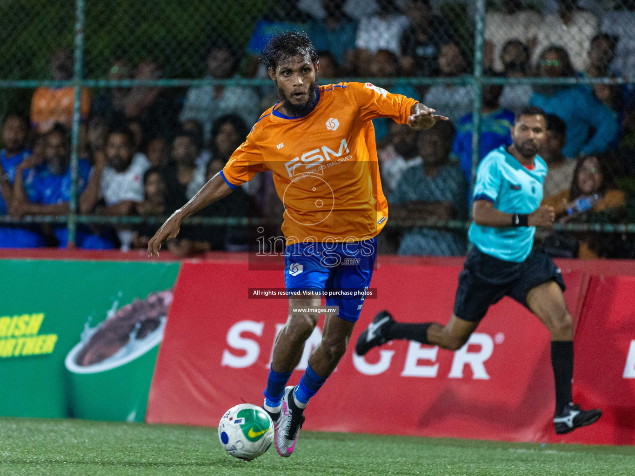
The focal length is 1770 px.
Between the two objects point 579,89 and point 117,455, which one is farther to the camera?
point 579,89

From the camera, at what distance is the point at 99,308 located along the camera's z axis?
14464mm

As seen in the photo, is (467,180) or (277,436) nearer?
(277,436)

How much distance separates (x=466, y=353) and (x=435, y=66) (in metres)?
3.38

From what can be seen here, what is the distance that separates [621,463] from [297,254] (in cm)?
230

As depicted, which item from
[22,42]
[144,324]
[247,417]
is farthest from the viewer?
[22,42]

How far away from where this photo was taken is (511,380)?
522 inches

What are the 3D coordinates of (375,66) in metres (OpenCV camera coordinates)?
(0.53, -1.57, 16.22)

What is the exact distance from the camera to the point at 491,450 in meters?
11.9

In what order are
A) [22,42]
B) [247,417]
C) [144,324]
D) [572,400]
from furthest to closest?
[22,42] > [144,324] > [572,400] > [247,417]

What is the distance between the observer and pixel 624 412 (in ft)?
41.8

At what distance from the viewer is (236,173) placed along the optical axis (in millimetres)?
10218

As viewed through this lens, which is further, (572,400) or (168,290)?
(168,290)

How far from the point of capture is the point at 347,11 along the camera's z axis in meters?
17.4

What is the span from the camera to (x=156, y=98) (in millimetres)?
17464

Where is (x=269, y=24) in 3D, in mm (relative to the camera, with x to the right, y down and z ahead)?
(-476, -2122, 17608)

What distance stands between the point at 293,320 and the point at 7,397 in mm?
5002

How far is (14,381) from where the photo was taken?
14.3 m

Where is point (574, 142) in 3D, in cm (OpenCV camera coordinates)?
(219, -81, 1509)

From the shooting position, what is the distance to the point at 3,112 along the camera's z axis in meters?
18.0

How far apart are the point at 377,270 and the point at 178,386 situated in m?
1.83

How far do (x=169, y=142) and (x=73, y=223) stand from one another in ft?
4.80

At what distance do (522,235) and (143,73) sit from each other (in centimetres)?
615
